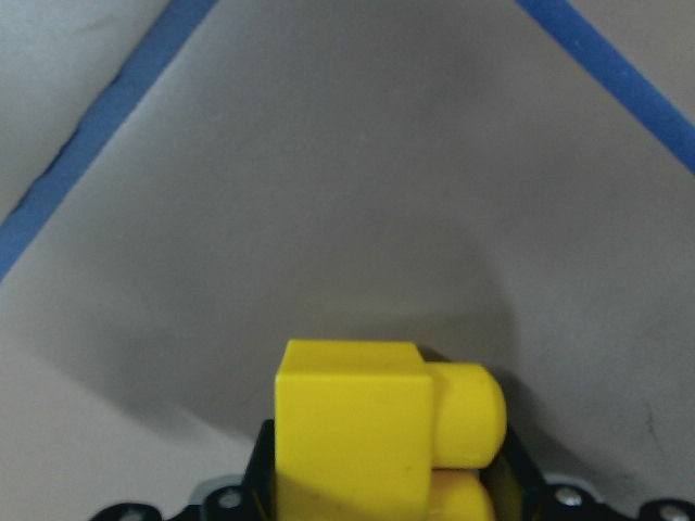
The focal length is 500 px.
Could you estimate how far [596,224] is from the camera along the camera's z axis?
0.505 ft

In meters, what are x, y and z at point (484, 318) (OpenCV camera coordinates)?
(0.042, 0.018, 0.157)

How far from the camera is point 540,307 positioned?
0.515 ft

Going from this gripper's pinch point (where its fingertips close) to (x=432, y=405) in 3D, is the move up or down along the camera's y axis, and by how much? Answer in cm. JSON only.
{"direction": "up", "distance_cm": 2.3}

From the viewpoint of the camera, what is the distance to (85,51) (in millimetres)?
146

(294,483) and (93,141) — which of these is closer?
(294,483)

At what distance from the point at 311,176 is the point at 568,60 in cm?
8.3

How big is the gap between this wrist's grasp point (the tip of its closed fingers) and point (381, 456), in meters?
0.042

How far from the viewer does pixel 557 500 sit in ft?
0.356

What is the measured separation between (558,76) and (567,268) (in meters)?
0.057

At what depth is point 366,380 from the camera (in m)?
0.119

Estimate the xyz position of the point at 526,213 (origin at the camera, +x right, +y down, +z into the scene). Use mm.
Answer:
(53, -15, 153)

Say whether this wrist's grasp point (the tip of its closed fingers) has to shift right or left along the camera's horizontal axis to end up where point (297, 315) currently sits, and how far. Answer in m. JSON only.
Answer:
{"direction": "left", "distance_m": 0.029}

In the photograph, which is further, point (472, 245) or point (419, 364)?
point (472, 245)

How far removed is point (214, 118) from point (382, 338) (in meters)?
0.084

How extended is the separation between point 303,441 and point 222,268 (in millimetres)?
61

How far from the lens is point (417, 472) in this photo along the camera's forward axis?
12.2cm

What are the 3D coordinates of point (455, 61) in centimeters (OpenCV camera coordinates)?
(3.1, -5.9, 14.7)

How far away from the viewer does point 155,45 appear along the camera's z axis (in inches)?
5.73

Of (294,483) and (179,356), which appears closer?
(294,483)

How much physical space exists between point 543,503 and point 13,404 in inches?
6.19

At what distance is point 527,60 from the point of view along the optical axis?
0.147 metres

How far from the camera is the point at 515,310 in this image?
0.157 m

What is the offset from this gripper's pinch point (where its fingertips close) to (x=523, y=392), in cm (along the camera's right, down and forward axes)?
(4.3, -1.6, 0.0)

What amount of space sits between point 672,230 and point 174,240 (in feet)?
0.501
